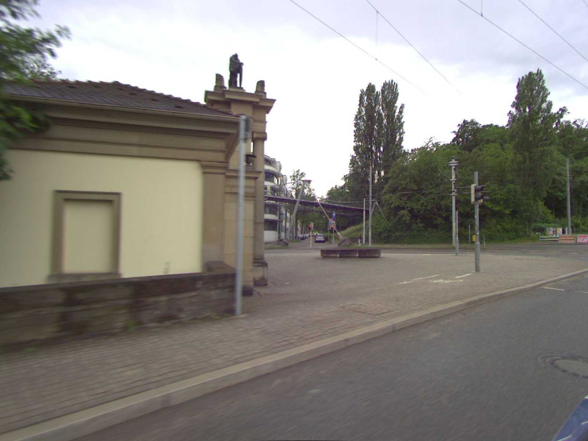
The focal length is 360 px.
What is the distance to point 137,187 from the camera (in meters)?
7.70

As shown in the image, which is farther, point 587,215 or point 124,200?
point 587,215

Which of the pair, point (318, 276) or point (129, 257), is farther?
point (318, 276)

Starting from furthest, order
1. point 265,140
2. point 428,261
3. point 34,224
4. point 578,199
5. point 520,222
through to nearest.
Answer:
1. point 578,199
2. point 520,222
3. point 428,261
4. point 265,140
5. point 34,224

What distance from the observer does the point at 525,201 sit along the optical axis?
4667 cm

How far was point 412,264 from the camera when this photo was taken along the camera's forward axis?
18.0 metres

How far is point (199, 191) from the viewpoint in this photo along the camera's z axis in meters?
8.06

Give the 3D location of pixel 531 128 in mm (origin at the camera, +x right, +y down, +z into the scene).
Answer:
(30368, -11303, 45753)

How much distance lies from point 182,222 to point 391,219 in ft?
164

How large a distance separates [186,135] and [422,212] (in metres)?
47.7

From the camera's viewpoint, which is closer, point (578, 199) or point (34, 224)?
point (34, 224)

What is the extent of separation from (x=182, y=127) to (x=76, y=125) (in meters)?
1.99

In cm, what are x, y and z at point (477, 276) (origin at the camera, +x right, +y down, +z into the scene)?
(520, 152, 1018)

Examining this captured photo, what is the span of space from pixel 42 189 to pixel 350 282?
10.5m

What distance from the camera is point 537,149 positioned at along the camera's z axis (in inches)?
1751

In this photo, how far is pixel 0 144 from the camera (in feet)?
19.5

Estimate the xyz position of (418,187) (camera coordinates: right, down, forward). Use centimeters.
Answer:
(1756, -453, 5103)

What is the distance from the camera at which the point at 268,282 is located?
17502mm

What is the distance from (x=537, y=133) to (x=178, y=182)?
5063 centimetres

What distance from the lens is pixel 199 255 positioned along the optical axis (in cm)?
801

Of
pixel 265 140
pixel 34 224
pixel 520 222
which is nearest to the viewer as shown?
pixel 34 224

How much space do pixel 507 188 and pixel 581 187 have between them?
2153cm

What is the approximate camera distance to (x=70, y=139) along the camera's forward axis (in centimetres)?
728
